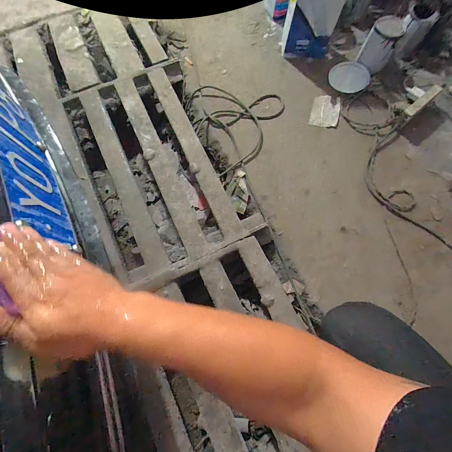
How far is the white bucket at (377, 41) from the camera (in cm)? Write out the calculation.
Endpoints: (402, 19), (369, 72)
Actual size ≈ 22.3 cm
Size in the image = √((402 - 369)² + (72 - 19)²) = 62 px
Focal length ≈ 230 px
Depth = focal length · actual size / size in the image = 230 · 22.3 / 62 = 82.7 cm
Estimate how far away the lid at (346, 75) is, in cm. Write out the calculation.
Endpoints: (327, 77), (370, 77)
Actual size ≈ 16.1 cm
Size in the image = 370 - 327 = 43 px
Depth = focal length · actual size / size in the image = 230 · 16.1 / 43 = 86.1 cm
